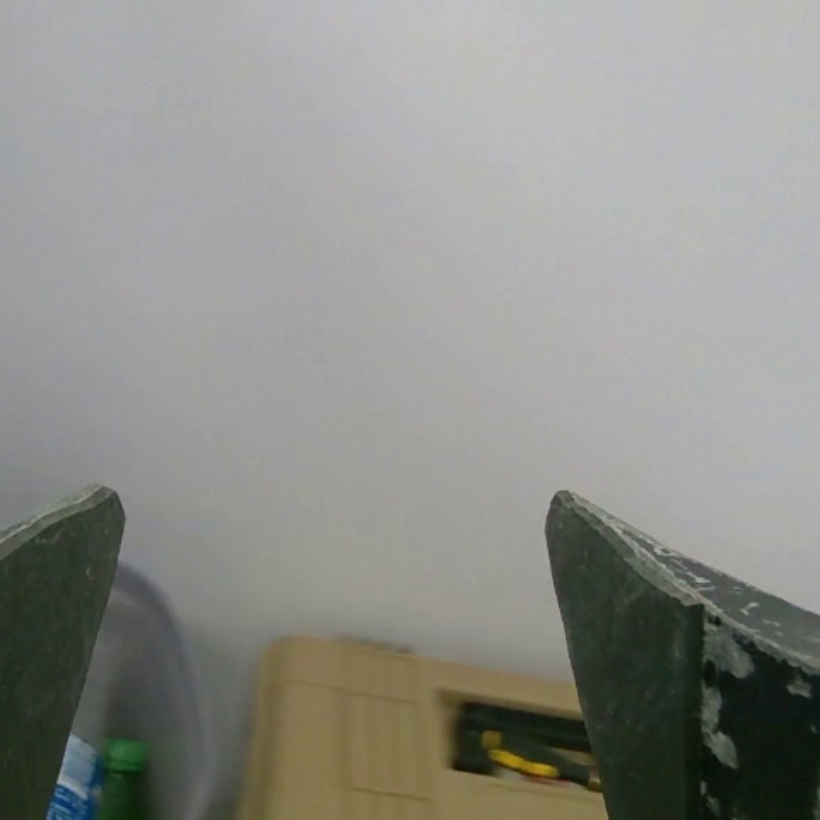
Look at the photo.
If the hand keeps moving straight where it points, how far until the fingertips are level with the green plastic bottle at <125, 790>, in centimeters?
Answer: 2.4 centimeters
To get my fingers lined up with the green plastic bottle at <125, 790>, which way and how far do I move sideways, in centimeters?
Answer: left by 14.0 centimeters
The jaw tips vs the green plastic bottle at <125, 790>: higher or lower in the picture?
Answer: higher
